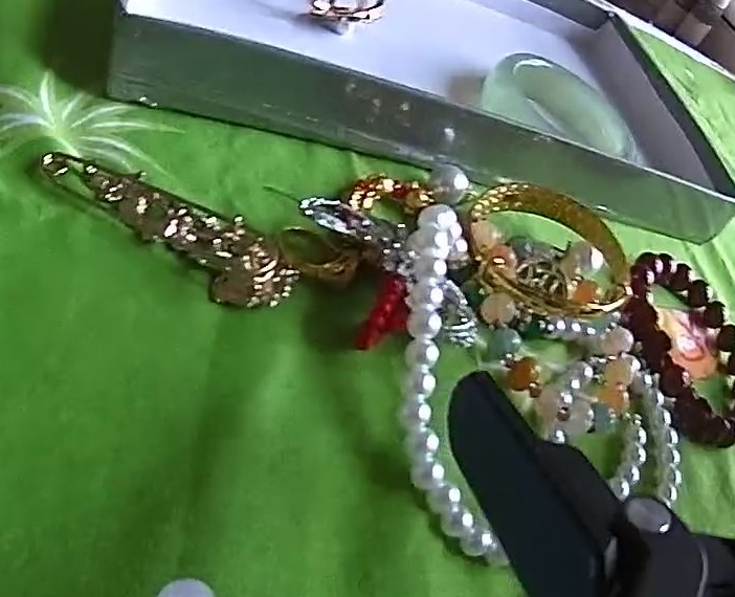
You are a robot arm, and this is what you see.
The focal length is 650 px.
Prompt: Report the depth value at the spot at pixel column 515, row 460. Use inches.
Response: 3.9 inches.

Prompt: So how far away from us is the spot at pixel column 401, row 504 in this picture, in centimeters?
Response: 15.0 centimeters.

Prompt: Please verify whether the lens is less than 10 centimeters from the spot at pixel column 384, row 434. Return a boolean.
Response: False

